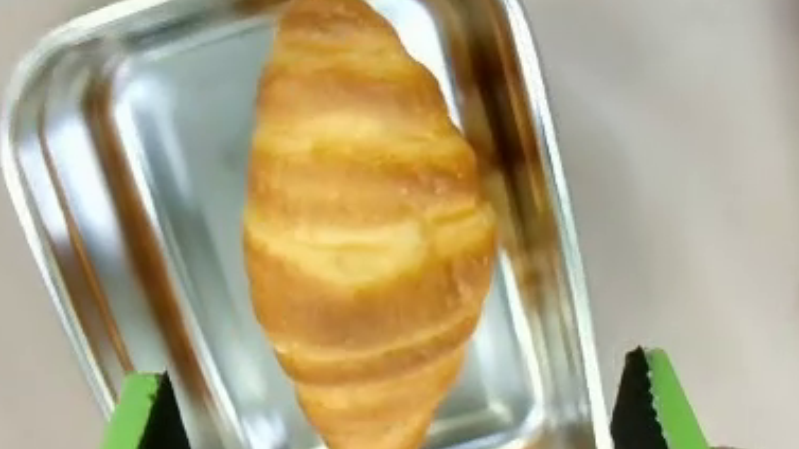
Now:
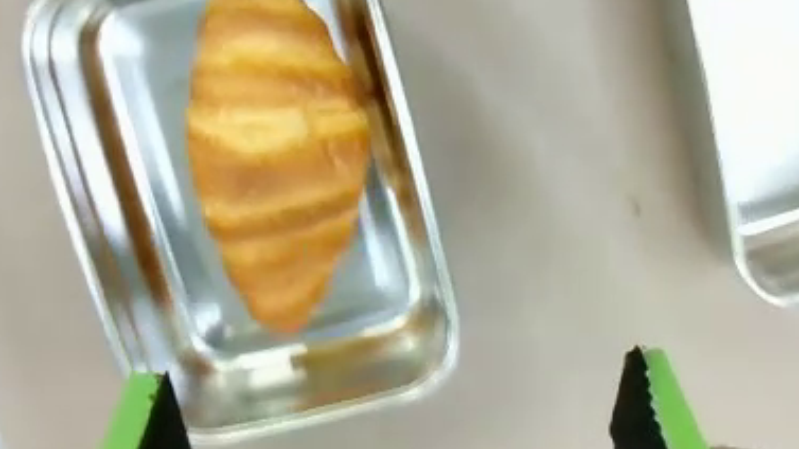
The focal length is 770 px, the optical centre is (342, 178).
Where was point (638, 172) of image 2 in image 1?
out of view
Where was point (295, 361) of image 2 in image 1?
out of view
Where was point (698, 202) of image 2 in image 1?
out of view
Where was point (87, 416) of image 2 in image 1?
out of view
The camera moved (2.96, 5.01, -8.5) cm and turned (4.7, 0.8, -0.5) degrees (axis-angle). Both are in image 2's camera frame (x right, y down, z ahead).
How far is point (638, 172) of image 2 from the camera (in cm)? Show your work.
Match in image 1: out of view, so can't triangulate
Estimated depth: about 31.3 cm
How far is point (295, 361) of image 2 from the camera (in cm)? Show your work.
Match in image 1: out of view, so can't triangulate
Estimated depth: about 32.3 cm
